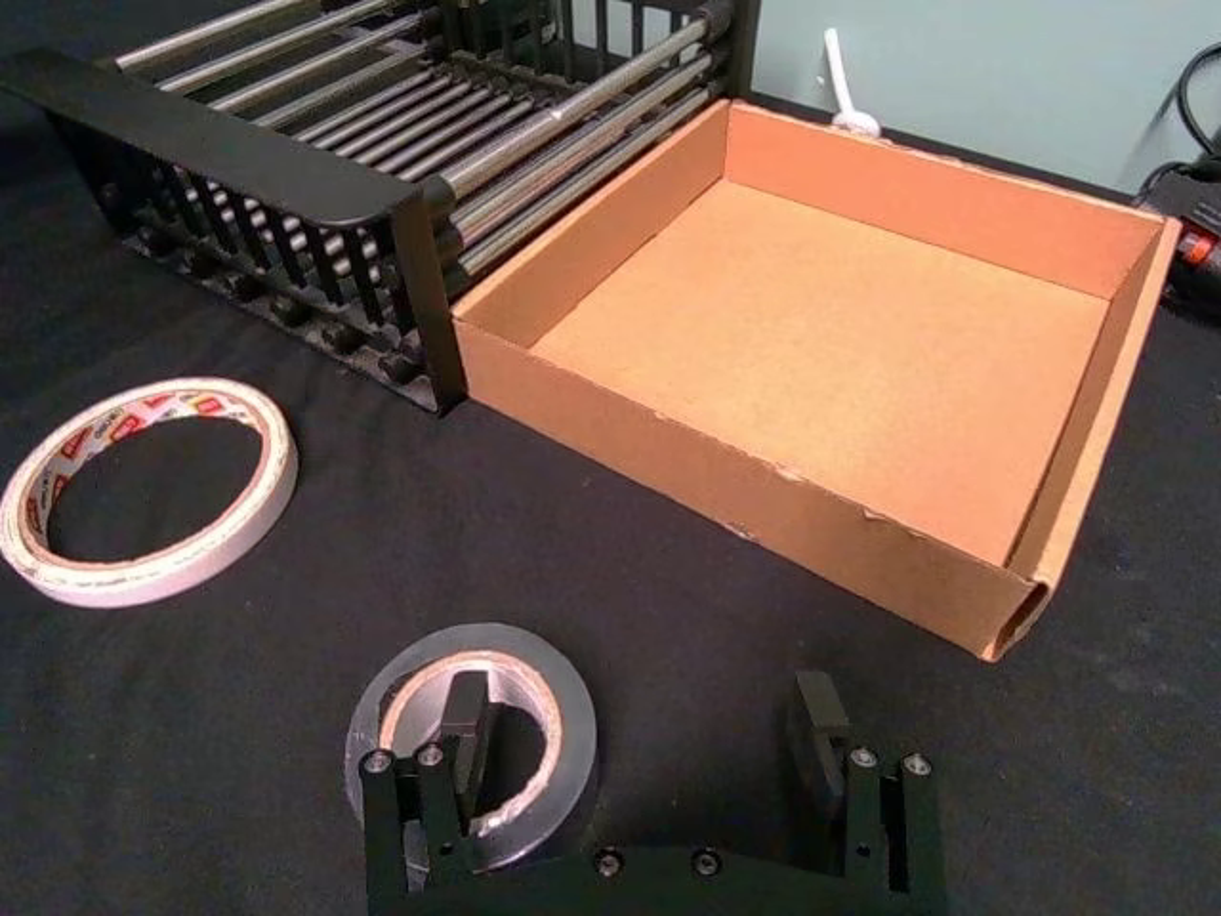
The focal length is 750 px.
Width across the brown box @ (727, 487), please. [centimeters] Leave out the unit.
20

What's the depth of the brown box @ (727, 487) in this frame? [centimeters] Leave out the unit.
23

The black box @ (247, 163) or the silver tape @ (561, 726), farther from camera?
black box

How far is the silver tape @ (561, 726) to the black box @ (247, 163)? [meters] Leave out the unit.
0.19

